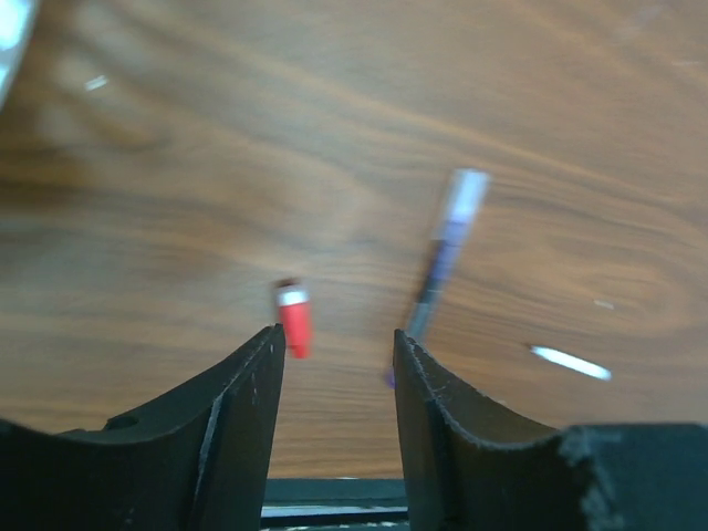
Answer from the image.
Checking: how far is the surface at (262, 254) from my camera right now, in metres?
0.222 m
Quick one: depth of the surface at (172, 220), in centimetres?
20.1 cm
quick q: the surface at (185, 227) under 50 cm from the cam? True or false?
True
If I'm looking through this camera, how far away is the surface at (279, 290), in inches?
9.1 in
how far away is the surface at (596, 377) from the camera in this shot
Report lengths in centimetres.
35.5 cm
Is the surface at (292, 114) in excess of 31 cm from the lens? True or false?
False
